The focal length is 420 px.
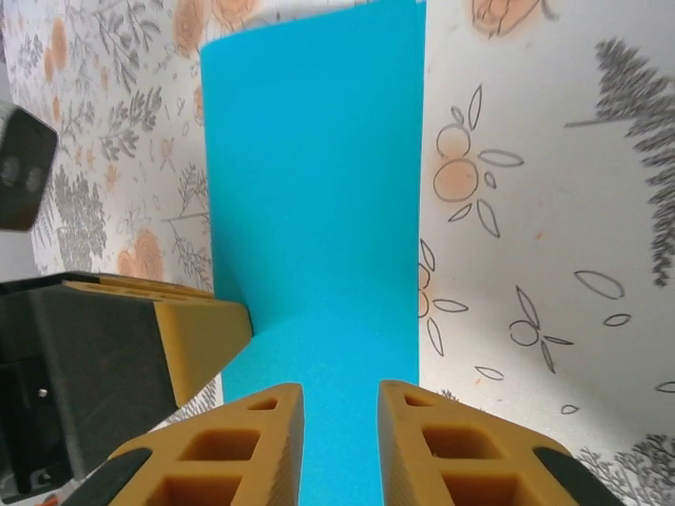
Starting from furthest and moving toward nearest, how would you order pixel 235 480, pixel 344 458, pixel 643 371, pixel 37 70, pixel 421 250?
1. pixel 37 70
2. pixel 344 458
3. pixel 421 250
4. pixel 643 371
5. pixel 235 480

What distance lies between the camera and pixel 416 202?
0.386ft

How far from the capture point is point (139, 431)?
129 millimetres

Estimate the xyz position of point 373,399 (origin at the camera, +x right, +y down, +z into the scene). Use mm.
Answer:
(12, 48, 136)

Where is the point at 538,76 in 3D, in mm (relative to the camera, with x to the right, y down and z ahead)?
(44, -39, 92)

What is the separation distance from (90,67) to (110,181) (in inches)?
3.26

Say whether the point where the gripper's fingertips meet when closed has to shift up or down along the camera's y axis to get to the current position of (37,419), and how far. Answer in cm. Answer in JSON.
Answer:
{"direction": "down", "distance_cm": 1.8}

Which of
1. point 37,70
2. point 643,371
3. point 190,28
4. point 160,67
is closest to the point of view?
point 643,371

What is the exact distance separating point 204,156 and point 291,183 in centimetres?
7.1

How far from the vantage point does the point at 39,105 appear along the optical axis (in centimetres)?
40.6

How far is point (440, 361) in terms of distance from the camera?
0.118 meters

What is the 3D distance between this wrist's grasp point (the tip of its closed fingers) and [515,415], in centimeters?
4.6

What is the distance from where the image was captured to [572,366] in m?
0.094

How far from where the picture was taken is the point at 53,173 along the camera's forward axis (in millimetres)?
398

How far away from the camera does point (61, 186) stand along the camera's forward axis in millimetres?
383

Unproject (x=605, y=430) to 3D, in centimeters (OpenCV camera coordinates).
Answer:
(5.9, 3.9, 9.1)

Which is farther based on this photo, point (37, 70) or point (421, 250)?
point (37, 70)

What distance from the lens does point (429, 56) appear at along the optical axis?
10.9 centimetres

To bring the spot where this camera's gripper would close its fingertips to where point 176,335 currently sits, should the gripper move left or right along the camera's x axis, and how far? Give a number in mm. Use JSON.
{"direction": "left", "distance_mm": 52}

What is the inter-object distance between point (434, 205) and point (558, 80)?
41mm

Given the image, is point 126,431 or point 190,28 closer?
point 126,431

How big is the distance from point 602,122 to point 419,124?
44 millimetres

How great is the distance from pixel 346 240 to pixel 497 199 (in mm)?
51

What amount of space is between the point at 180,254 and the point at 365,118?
144 millimetres

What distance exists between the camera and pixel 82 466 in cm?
12.4

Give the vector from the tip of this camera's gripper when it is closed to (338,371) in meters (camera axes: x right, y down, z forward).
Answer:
(-0.001, 0.008, 0.052)
